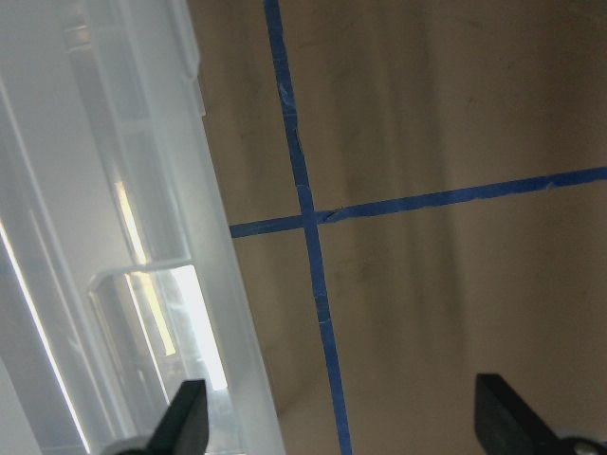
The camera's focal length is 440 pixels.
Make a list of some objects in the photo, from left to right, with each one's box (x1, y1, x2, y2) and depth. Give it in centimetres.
- blue tape: [230, 215, 303, 239], 32.5 cm
- blue tape: [265, 0, 352, 455], 28.9 cm
- blue tape: [317, 167, 607, 224], 31.4 cm

